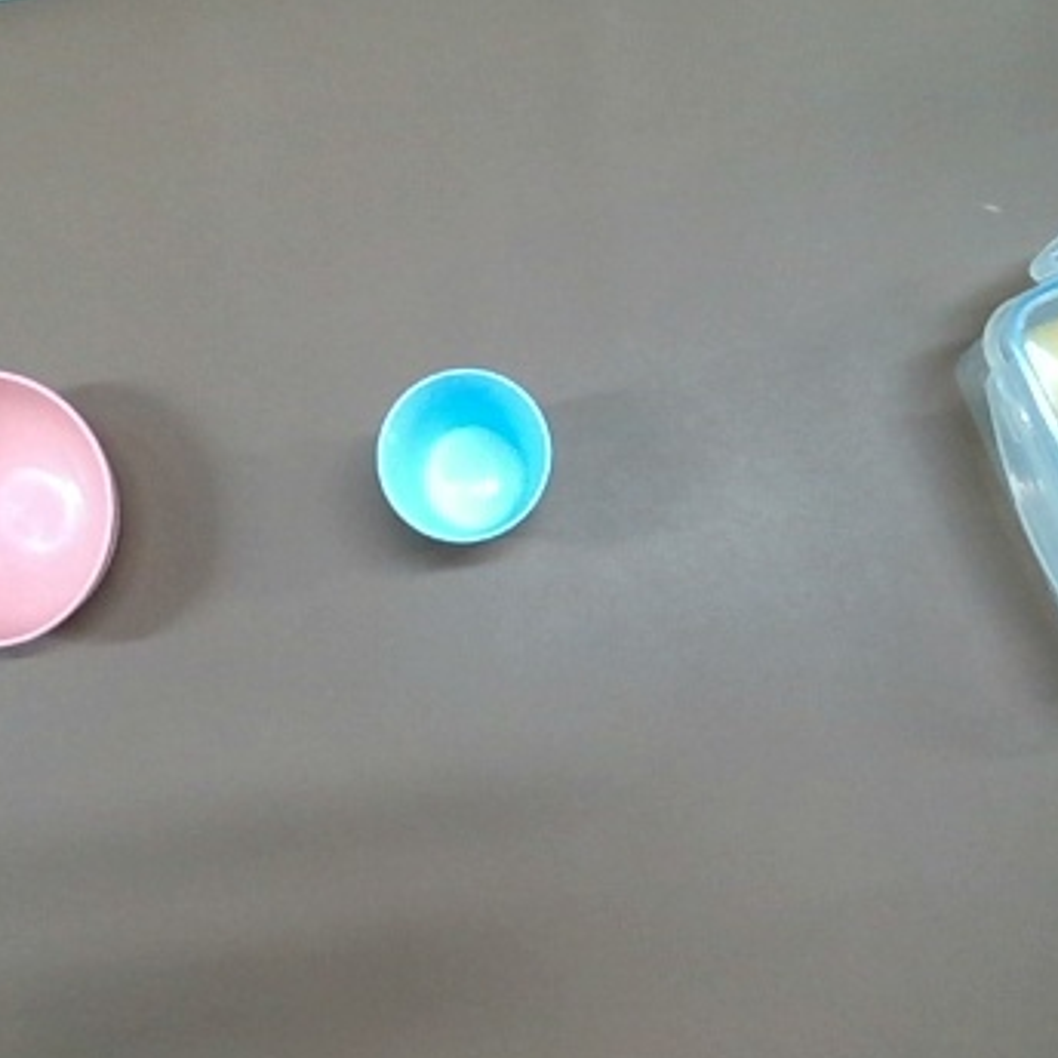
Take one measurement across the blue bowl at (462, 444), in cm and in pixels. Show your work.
Physical span ≈ 8.3 cm
Opposite edges: (462, 370), (462, 542)
Apparent span = 542 - 370 = 172 px
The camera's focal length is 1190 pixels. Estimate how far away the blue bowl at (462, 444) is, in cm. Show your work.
Depth = focal length · physical span / apparent span = 1190 · 8.3 / 172 = 57.4 cm
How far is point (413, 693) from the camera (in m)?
0.61
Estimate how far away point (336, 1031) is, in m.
0.62
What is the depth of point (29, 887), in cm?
63.7
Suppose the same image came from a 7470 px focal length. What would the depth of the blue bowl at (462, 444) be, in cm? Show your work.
Depth = focal length · physical span / apparent span = 7470 · 8.3 / 172 = 360.5 cm
